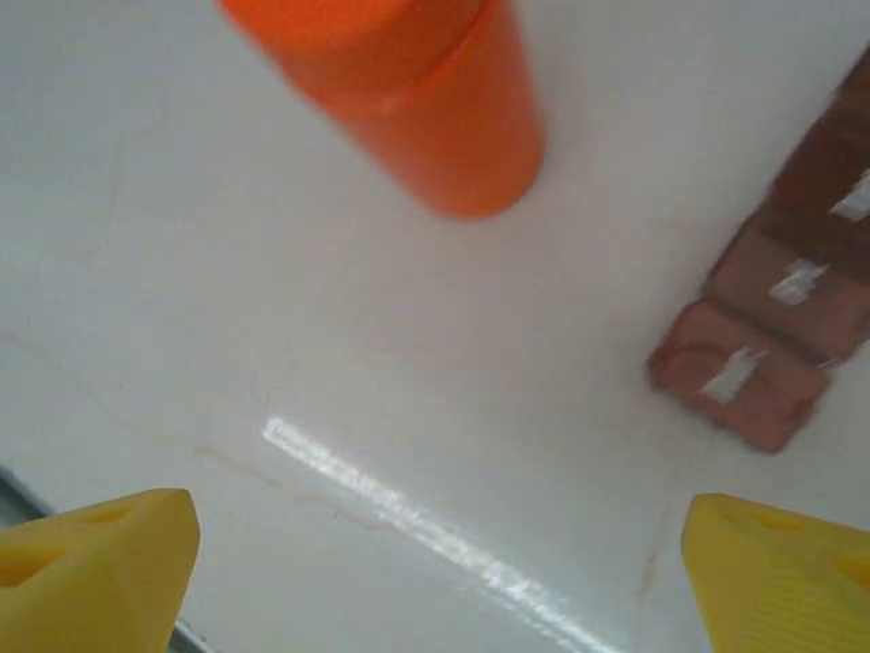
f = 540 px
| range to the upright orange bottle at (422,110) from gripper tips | 3.1 inches. |
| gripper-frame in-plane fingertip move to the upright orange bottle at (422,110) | Left 0.2 inches, up 2.5 inches. |
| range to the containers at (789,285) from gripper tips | 4.4 inches. |
